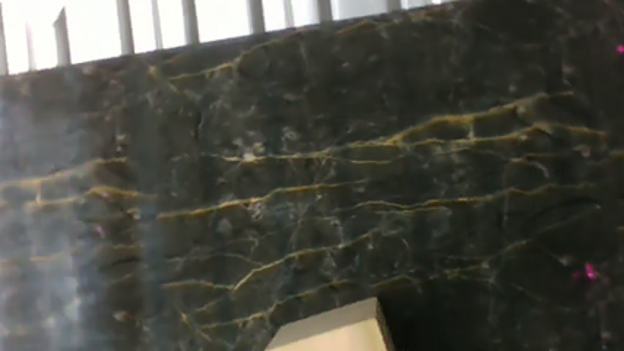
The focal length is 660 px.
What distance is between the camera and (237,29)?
1.253 feet

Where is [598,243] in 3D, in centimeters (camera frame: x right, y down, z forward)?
(15.4, 3.6, 35.8)

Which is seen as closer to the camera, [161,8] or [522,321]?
[522,321]

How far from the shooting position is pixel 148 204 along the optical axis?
385mm

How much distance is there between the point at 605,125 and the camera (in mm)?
358

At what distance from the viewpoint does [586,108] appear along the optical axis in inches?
14.14

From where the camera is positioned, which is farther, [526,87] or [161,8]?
[161,8]

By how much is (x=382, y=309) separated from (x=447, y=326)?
0.122 feet

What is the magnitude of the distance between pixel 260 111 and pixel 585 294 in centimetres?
20.4

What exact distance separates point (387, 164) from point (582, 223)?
0.355 ft

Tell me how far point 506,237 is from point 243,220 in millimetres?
147

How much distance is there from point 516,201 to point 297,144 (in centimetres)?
12.5

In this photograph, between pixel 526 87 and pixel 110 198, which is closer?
pixel 526 87

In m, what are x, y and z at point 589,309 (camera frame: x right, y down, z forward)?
(0.149, 0.072, 0.358)

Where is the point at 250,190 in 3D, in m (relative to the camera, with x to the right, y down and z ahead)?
(-0.035, 0.009, 0.379)

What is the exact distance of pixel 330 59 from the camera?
0.375 m

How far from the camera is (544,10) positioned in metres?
0.363

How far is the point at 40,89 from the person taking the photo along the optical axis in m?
0.392

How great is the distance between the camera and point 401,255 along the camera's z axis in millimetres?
369

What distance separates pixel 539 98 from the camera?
362 mm

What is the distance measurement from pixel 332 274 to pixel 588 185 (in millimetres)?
147
